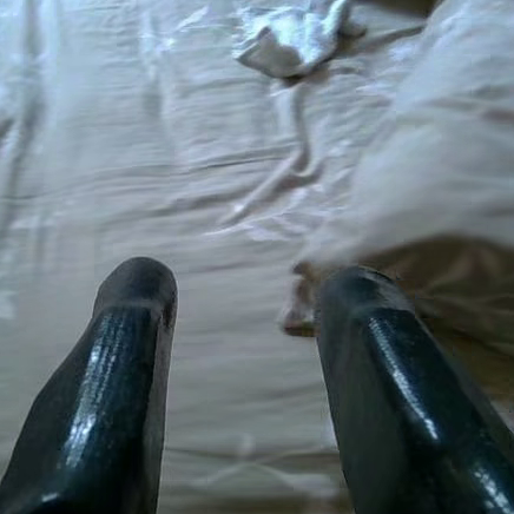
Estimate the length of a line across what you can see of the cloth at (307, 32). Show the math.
Real size ≈ 18.2 cm
Edge pixels: (233, 53), (353, 20)
Apparent size = √((353 - 233)² + (53 - 20)²) = 124 px
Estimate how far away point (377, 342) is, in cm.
6.9
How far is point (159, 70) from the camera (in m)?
0.647
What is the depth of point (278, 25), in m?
0.670
